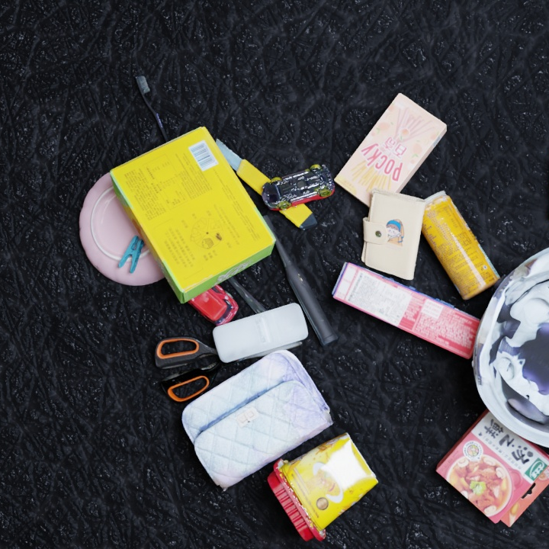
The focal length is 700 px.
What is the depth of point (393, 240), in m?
0.962
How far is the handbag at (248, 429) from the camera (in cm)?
100.1
